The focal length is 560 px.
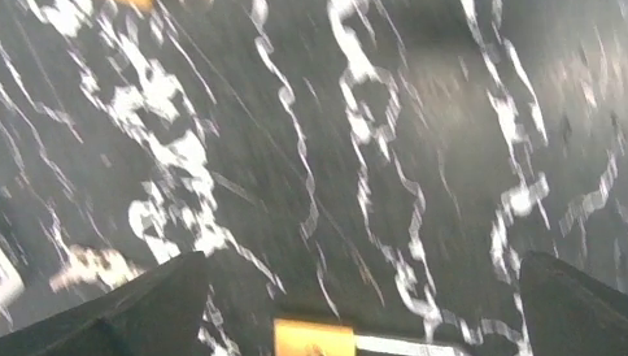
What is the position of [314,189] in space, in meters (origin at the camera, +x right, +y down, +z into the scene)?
(0.001, 0.005, 0.278)

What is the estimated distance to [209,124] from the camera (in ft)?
0.910

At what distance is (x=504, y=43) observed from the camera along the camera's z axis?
8.83 inches

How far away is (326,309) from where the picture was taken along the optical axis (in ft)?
1.022

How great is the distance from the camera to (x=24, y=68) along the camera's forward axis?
290 mm

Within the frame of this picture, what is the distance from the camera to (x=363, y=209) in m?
0.277

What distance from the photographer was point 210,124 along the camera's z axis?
0.277 metres

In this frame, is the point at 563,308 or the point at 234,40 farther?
the point at 234,40

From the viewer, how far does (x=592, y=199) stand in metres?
0.243

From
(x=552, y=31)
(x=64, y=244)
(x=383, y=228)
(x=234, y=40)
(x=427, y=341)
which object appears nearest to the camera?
(x=552, y=31)

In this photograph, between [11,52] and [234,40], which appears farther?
[11,52]

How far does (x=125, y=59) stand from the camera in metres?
0.273

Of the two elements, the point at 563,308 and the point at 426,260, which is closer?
the point at 563,308

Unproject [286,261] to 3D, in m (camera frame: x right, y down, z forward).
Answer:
(-0.014, 0.045, 0.303)

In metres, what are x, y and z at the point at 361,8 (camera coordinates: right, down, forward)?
(0.020, -0.070, 0.233)

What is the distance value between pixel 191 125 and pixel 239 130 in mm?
24

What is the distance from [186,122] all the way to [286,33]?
70 millimetres

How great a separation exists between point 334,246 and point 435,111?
0.296 feet

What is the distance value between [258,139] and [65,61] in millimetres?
100

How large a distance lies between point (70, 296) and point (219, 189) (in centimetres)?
13.7

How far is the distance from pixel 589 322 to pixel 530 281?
0.038 metres

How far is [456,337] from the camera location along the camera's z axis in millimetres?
298

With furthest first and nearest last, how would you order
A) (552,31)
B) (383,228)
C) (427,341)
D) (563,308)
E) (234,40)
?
(427,341), (383,228), (234,40), (552,31), (563,308)
